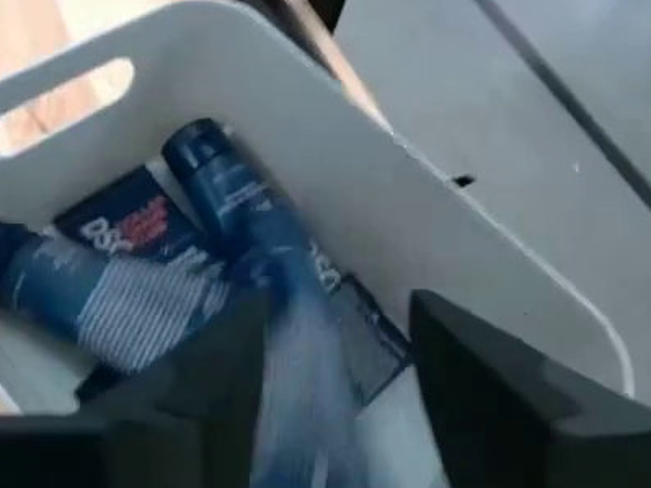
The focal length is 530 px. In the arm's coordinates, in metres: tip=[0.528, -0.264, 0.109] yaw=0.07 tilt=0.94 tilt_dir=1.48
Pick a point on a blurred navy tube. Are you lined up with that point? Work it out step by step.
Blurred navy tube: pixel (297, 354)
Going straight down, the gripper lands at: (254, 421)
Offset right in the image: about 0.009 m
Offset up in the image: about 0.014 m
Image right, in the arm's axes = (cos(yaw), sin(yaw)) = (cos(0.07), sin(0.07)) = (0.998, 0.070)
Image up, in the arm's axes = (-sin(yaw), cos(yaw)) = (-0.070, 0.998)
Move = offset right * image right + offset up * image up = 0.009 * (0.998, 0.070) + 0.014 * (-0.070, 0.998) = (0.008, 0.015) m
Target = tip + move = (0.528, -0.264) + (0.008, 0.015) = (0.536, -0.249) m
Distance to move = sqrt(0.008^2 + 0.015^2) = 0.017 m
Lined up (within 0.02 m)? 0.017 < 0.02, so yes
